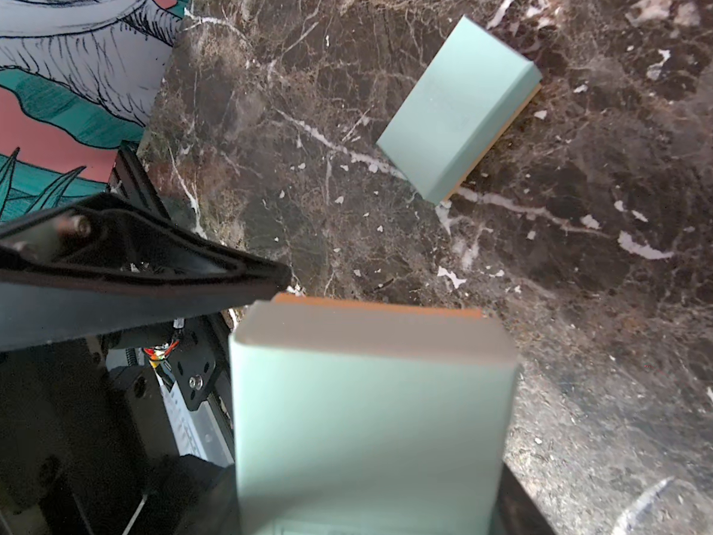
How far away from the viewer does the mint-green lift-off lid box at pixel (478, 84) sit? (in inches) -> ~8.2 in
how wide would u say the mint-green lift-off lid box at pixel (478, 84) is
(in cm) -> ~5.5 cm
